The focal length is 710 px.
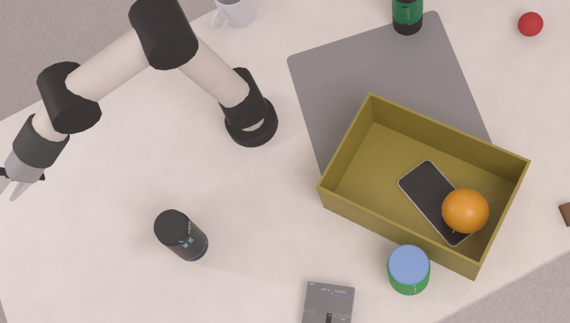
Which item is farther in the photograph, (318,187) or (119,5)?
(119,5)

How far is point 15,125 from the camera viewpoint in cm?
150.3

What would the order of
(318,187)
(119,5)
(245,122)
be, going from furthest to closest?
1. (119,5)
2. (245,122)
3. (318,187)

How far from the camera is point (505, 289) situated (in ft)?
6.369

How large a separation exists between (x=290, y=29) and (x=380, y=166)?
1.182 ft

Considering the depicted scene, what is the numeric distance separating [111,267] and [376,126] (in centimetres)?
57.6

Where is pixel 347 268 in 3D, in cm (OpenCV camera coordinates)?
(11.2, 19.4, 127.6)

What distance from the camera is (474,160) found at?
4.194 ft

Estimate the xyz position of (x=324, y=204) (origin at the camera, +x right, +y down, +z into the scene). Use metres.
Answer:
(0.072, 0.078, 1.297)

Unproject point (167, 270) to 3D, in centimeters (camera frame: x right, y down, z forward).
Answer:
(-22.1, 20.6, 133.1)

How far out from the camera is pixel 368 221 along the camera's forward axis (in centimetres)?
124.0

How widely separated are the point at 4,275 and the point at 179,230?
42.5 cm

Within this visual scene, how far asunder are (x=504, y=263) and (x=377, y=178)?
27.1cm

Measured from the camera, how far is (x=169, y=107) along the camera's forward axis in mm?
1457

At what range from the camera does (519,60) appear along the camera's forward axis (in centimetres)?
136.5

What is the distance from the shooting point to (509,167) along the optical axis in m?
1.229

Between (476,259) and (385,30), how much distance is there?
0.497 metres

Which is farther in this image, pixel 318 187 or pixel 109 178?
pixel 109 178

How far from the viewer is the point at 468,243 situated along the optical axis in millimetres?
1253

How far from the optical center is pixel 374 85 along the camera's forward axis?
4.583ft

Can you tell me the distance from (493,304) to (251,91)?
1.051m

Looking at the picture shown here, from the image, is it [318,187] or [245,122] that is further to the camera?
[245,122]

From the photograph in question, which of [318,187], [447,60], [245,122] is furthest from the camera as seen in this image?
[447,60]
